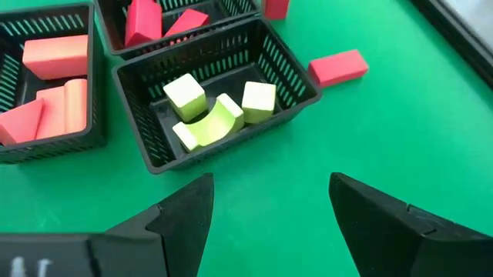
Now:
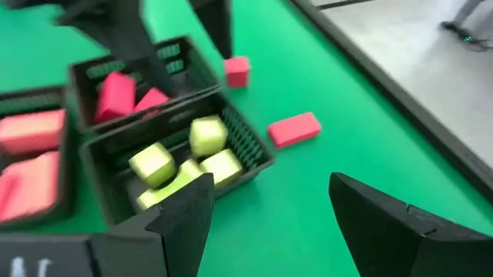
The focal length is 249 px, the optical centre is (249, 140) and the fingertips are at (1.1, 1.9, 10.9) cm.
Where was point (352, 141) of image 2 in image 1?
[402, 85]
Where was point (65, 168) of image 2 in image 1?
[95, 95]
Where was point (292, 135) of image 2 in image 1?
[336, 73]
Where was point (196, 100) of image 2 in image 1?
[231, 27]
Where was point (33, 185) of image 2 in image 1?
[64, 111]
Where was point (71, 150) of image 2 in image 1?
[100, 77]
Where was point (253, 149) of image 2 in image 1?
[294, 86]
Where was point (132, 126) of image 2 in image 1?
[162, 53]
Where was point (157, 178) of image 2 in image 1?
[189, 111]
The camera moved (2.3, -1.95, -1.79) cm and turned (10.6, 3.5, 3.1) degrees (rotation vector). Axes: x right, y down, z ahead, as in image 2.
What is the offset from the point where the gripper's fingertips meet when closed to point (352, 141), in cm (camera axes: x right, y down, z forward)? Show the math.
Same point in image 1: (402, 85)
Lens distortion: small
Corrected for the turn = (402, 85) rotated by (-10.6, -3.5, -3.1) degrees = (377, 126)
Shift in x = 377 - 352 = 25 px
Pixels from centre = 377 - 249 = 128 px
Depth = (focal length × move right - pixels from centre × move ahead) / shift = (249 × 2.3 - 128 × (-1.79)) / 25 = (572.7 - (-229.12)) / 25 = 801.82 / 25 = 32.1 cm
Right of the camera = (x - centre x) × depth / focal length = (352 - 249) × 32.1 / 249 = 13.3 cm
Down from the camera = (y - centre y) × depth / focal length = (141 - 140) × 32.1 / 249 = 0.1 cm
Offset = (right, down, depth) - fingertips = (13.3, 0.1, 32.1) - (1.1, 1.9, 10.9) = (12.2, -1.8, 21.2) cm
Between the fingers? no
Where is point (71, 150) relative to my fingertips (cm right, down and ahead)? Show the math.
Same point in image 1: (100, 77)
Lens distortion: small
Corrected for the turn = (100, 77) rotated by (-10.6, -3.5, -3.1) degrees = (81, 131)
Shift in y = 131 - 150 = -19 px
Pixels from centre = 131 - 140 = -9 px
Depth = (focal length × move down - pixels from centre × move ahead) / shift = (249 × (-1.95) - (-9) × (-1.79)) / (-19) = (-485.55 - 16.11) / (-19) = -501.66 / (-19) = 26.4 cm
Right of the camera ≈ -19.1 cm
Down from the camera ≈ 1.0 cm
Offset = (right, down, depth) - fingertips = (-19.1, 1.0, 26.4) - (1.1, 1.9, 10.9) = (-20.2, -0.9, 15.5) cm
Between the fingers? no
